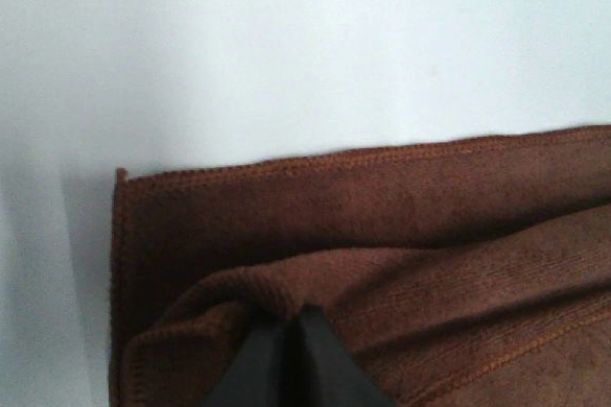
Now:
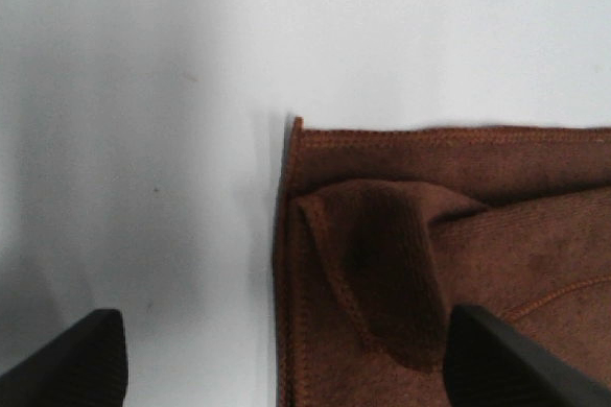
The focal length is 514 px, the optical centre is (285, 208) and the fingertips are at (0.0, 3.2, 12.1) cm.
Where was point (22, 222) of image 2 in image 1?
out of view
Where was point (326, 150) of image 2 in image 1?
[150, 199]
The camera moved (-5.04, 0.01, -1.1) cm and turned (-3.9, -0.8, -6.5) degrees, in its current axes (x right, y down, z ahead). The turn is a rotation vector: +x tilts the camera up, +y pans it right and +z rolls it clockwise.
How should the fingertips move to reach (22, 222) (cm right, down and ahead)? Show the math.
Match in image 1: out of view, so can't triangulate
Depth ≈ 12.6 cm
Right of the camera = (x - centre x) × depth / focal length = (22 - 285) × 12.6 / 514 = -6.4 cm
Down from the camera = (y - centre y) × depth / focal length = (222 - 208) × 12.6 / 514 = 0.3 cm
From the fingertips = (right, down, depth) - fingertips = (-6.4, 0.3, 12.6) - (0.0, 3.2, 12.1) = (-6.4, -2.9, 0.5) cm
Is that point where the fingertips would close? no
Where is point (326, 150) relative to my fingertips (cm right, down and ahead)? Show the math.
Match in image 1: (150, 199)
Lens distortion: small
With the camera's turn undone = (150, 199) rotated by (3.9, 0.8, 6.5) degrees = (161, 149)
Disparity in x = 161 - 326 = -165 px
Pixels from centre = 161 - 285 = -124 px
Depth = (focal length × move right - pixels from centre × move ahead) / disparity = (514 × (-5.04) - (-124) × (-1.1)) / (-165) = (-2590.56 - 136.4) / (-165) = -2726.96 / (-165) = 16.5 cm
Right of the camera = (x - centre x) × depth / focal length = (326 - 285) × 16.5 / 514 = 1.3 cm
Down from the camera = (y - centre y) × depth / focal length = (150 - 208) × 16.5 / 514 = -1.9 cm
From the fingertips = (right, down, depth) - fingertips = (1.3, -1.9, 16.5) - (0.0, 3.2, 12.1) = (1.3, -5.1, 4.4) cm
Is that point where the fingertips would close? no
